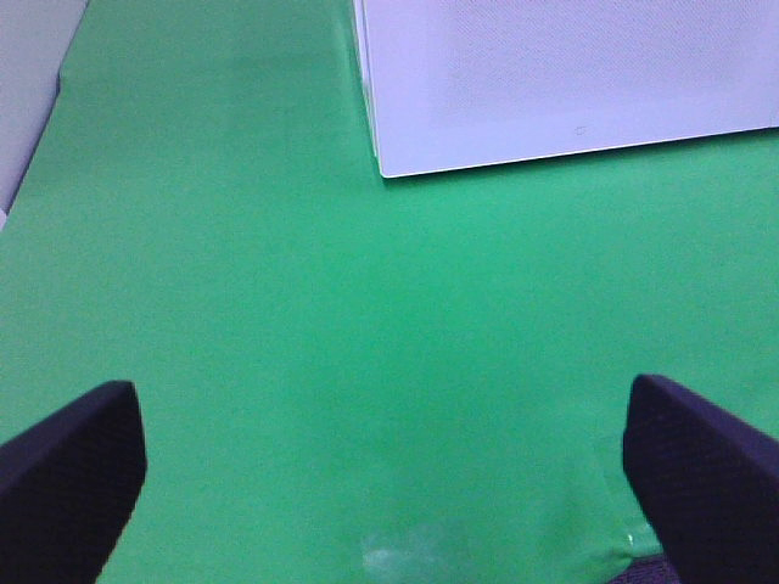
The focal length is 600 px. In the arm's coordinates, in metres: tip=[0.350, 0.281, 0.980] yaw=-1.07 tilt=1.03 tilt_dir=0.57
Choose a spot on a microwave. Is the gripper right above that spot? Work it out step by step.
Microwave: at (560, 72)
Spot straight below the gripper: below the image
Error right in the image ≈ 0.127 m
Error up in the image ≈ 0.377 m
Image right, in the arm's axes = (cos(yaw), sin(yaw)) = (cos(-1.07), sin(-1.07)) = (0.480, -0.877)
Image up, in the arm's axes = (-sin(yaw), cos(yaw)) = (0.877, 0.480)
Move = error right × image right + error up × image up = 0.127 × (0.480, -0.877) + 0.377 × (0.877, 0.480) = (0.392, 0.070) m
New position = tip + move = (0.350, 0.281) + (0.392, 0.070) = (0.742, 0.351) m
Distance to move = √(0.392² + 0.070²) = 0.398 m
Lined up (within 0.02 m)? 0.398 ≥ 0.02, so no
